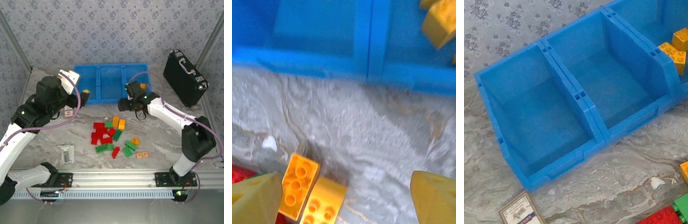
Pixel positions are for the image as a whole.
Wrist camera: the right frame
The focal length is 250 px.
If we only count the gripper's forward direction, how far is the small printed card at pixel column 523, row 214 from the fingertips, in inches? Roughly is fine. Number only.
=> 8
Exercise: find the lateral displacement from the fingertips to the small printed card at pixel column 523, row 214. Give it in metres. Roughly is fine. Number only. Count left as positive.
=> 0.07
